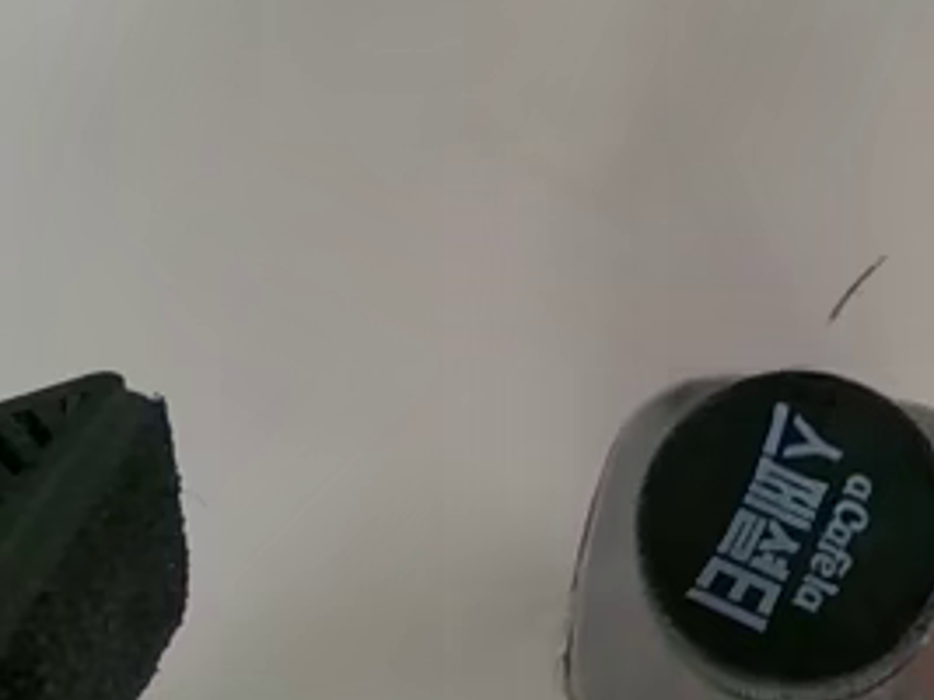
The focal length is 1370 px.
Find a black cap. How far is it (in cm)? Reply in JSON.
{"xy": [795, 505], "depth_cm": 16.5}
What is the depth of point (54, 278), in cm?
36.6
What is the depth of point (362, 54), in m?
0.384
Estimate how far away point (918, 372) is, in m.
0.341
